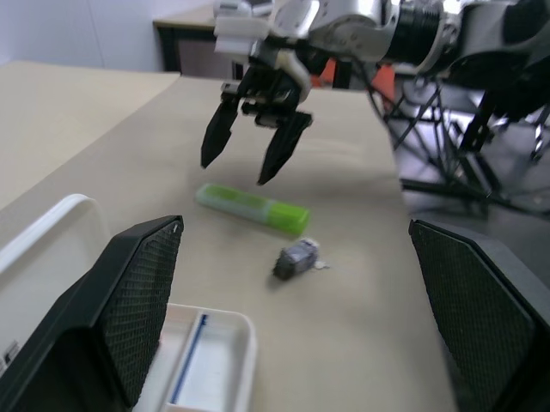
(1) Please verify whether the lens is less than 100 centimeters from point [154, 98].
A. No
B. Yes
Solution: B
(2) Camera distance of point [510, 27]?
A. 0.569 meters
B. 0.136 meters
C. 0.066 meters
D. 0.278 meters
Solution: D
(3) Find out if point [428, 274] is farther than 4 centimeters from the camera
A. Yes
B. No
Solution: A
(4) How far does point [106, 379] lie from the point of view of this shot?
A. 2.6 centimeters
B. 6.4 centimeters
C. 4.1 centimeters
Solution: B
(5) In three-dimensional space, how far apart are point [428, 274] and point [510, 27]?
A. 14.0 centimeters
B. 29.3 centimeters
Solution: B
